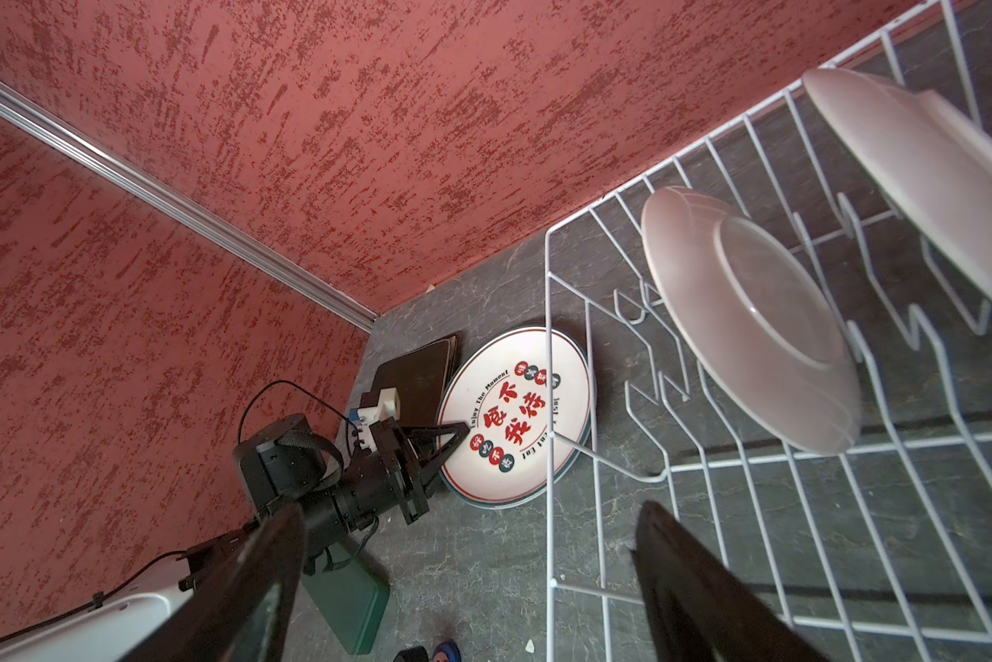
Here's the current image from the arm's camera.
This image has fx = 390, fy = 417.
Prompt: Is the round white plate @ x=756, y=324 neither right of the centre nor in the exact middle of the photo?
Response: no

Prompt: Is the round white plate @ x=756, y=324 neither left of the centre nor in the exact middle of the photo?
Response: yes

